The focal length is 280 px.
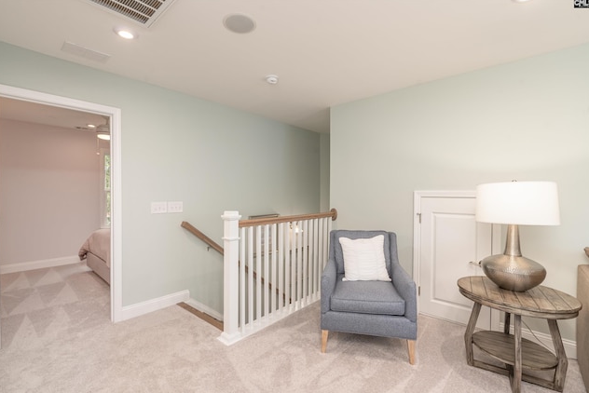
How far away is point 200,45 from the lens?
2.09m

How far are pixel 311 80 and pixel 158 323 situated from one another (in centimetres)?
275

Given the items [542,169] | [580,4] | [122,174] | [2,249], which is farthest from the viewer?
[2,249]

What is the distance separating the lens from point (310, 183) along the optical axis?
16.4 ft

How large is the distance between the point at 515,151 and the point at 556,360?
155cm

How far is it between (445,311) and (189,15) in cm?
323

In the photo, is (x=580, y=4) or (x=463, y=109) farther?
(x=463, y=109)

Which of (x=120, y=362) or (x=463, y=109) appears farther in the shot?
(x=463, y=109)

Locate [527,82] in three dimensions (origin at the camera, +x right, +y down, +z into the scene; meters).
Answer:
(1.91, -0.94, 2.27)

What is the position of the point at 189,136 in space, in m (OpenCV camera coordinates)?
(-1.21, -0.69, 3.18)

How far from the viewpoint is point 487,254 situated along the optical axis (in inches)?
95.5

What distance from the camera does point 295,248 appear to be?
2987mm

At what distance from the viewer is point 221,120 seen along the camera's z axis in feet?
11.5

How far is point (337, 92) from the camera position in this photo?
10.00 ft

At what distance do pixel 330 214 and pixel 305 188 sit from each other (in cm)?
158

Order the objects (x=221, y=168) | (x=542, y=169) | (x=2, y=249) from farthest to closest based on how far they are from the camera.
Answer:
(x=2, y=249) → (x=221, y=168) → (x=542, y=169)

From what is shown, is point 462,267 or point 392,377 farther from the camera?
point 462,267

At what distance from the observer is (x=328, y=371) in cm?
188

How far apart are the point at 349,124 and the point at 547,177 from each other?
1901 mm

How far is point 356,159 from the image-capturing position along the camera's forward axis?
328cm

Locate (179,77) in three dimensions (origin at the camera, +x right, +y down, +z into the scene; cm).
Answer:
(-112, -116, 269)

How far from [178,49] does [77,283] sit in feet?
11.2

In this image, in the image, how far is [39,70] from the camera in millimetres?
2231
